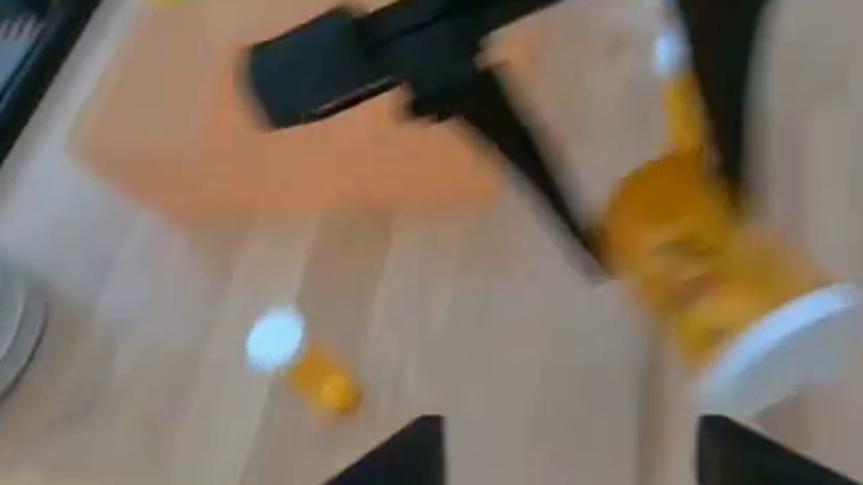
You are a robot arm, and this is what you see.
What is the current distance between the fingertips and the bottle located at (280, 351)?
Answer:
My estimate: 8.0 inches.
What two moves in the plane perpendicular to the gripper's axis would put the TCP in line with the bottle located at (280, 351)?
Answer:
It's 4.1 inches to the left and 2.0 inches down.
